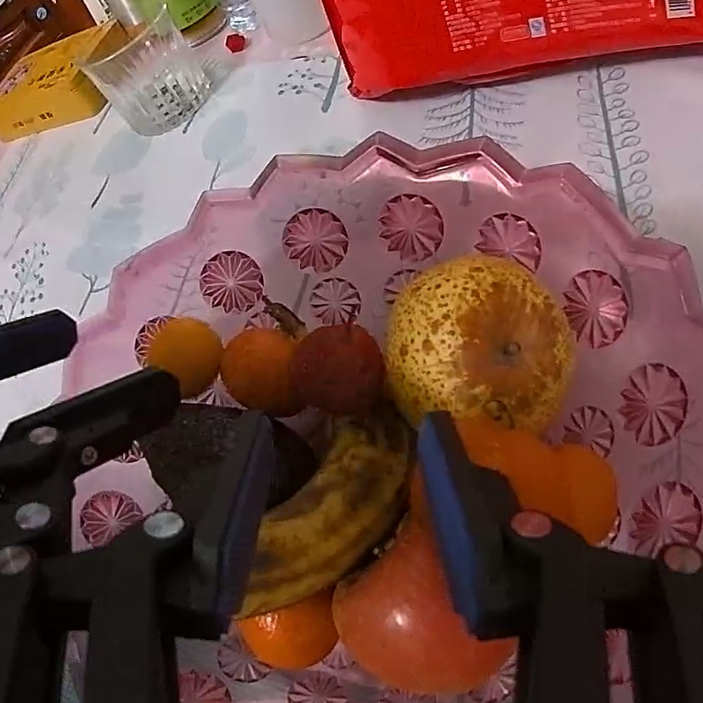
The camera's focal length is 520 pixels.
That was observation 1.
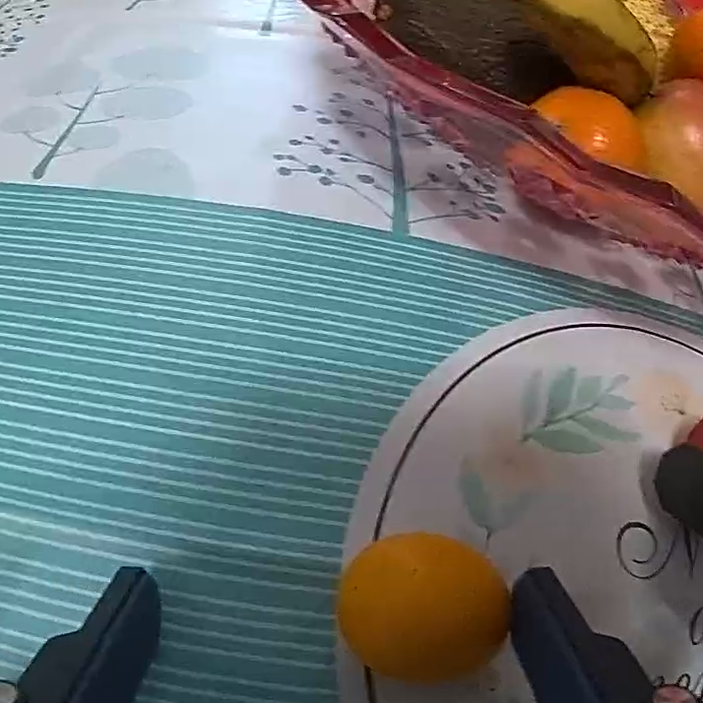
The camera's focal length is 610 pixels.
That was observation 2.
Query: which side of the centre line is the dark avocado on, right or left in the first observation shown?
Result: left
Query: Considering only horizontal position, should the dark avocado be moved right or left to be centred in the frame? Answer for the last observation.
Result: left
